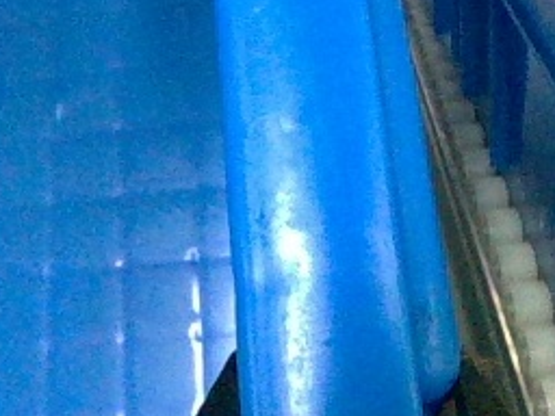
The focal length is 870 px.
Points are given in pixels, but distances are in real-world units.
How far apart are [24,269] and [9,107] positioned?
53 millimetres

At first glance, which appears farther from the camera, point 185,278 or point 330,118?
point 185,278

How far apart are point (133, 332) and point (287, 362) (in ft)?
0.56

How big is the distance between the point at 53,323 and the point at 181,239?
0.140 feet

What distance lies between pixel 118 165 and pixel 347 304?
190 mm

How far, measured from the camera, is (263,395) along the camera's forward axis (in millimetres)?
73

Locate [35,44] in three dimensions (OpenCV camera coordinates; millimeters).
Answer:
(-77, -52, 273)

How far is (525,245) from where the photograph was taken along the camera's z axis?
50.9 centimetres

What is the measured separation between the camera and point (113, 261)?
0.813ft

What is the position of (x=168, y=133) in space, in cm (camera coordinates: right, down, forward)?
(-3.3, -2.2, 26.0)

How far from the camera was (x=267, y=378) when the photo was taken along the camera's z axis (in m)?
0.07

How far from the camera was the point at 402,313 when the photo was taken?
0.254ft

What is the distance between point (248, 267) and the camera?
0.259 ft

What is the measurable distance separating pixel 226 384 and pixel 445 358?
0.02 m

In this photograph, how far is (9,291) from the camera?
9.74 inches

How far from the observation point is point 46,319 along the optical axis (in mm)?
244

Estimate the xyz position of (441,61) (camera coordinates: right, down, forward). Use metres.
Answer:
(0.135, -0.121, 0.718)

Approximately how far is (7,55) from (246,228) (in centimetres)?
21.5

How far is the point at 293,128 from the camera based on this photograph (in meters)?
0.08
